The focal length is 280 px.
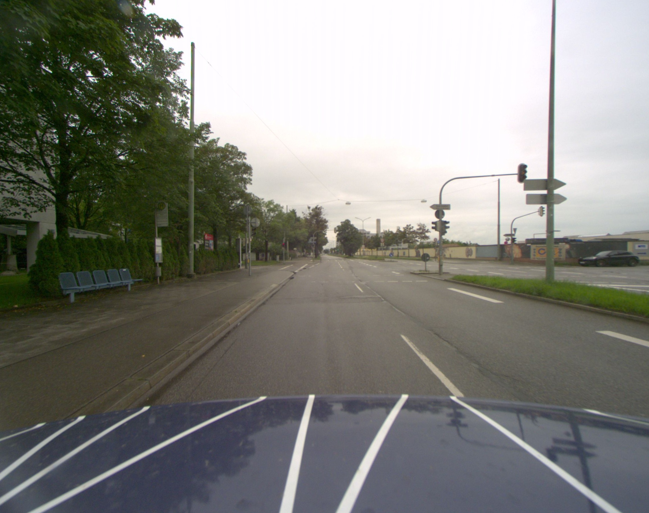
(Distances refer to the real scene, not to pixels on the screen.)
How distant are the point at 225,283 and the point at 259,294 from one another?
3841 mm

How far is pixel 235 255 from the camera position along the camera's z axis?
73.7ft

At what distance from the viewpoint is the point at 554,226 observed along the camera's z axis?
8674 millimetres

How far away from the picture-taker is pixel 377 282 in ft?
48.3

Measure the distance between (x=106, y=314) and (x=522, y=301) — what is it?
11.5 meters

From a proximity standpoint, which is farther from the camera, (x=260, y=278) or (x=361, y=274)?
(x=361, y=274)

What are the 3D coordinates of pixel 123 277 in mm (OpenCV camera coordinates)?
(-6958, 711, 9183)

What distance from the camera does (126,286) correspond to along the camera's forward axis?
854 cm

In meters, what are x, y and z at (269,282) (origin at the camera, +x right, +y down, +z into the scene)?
(-3.10, 1.42, 15.13)

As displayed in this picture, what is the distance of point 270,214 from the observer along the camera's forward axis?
141ft

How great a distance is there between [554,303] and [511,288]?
1.95 metres

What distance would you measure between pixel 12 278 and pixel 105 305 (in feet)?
33.1

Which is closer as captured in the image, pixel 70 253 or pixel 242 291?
pixel 70 253

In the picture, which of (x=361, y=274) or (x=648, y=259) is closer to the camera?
(x=361, y=274)

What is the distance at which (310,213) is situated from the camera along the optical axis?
66648 mm

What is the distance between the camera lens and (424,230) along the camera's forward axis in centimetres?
5082

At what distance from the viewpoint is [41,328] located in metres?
5.32

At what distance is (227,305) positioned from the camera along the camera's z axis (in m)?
8.43

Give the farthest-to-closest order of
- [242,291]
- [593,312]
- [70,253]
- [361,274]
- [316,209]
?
[316,209]
[361,274]
[242,291]
[70,253]
[593,312]

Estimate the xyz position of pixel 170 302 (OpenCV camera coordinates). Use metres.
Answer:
(-4.84, 1.43, 8.38)

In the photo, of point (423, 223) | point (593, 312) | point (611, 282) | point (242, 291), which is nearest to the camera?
point (593, 312)

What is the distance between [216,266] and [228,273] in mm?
1752

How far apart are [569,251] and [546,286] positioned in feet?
101
